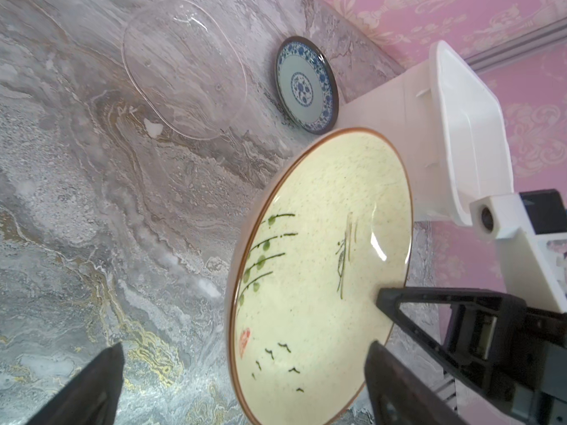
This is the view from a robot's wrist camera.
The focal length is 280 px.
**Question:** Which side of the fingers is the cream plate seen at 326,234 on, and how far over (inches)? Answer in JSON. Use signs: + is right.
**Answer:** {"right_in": 2.4}

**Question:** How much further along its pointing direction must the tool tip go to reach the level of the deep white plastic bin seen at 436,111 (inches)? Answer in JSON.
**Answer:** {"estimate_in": 11.0}

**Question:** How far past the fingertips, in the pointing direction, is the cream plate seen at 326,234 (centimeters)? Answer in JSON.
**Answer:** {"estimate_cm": 10.3}

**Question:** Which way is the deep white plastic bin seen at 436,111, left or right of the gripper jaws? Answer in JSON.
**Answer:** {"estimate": "right"}

